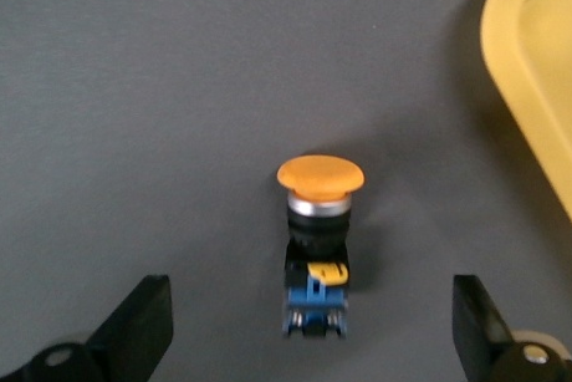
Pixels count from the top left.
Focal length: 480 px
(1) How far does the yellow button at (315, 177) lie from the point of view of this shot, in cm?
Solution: Roughly 21.2 cm.
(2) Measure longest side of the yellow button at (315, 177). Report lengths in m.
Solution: Roughly 0.038 m at its longest.
